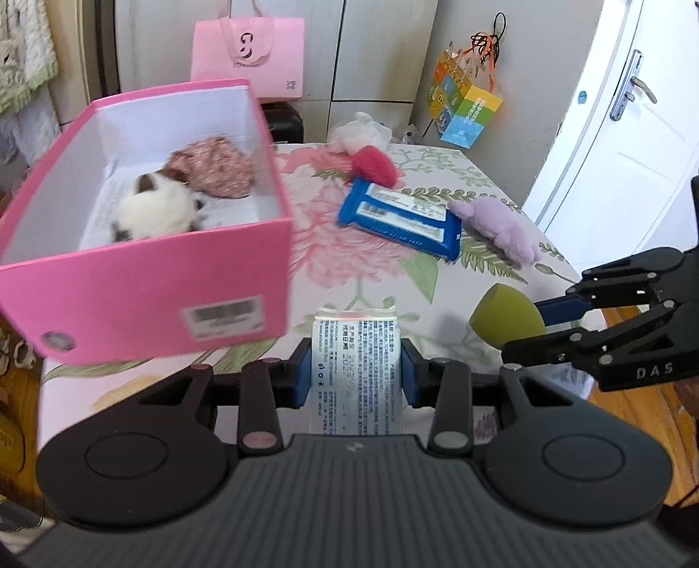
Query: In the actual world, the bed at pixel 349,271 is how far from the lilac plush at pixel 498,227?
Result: 17.2 cm
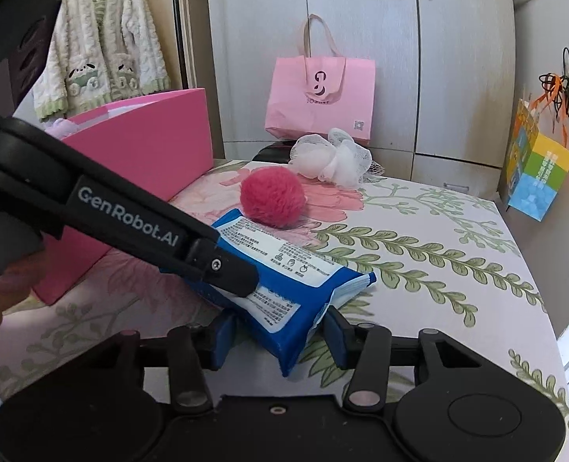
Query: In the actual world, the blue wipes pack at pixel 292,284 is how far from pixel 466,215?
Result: 22.6 cm
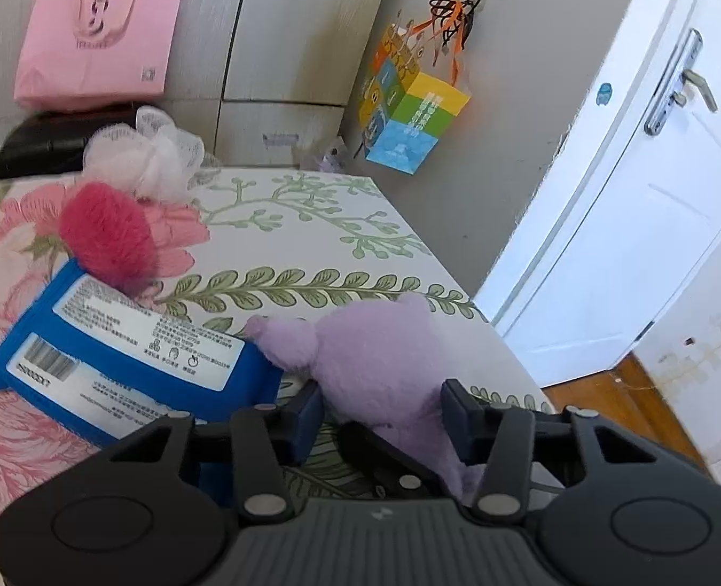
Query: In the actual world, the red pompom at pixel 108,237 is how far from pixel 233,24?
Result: 79.7 cm
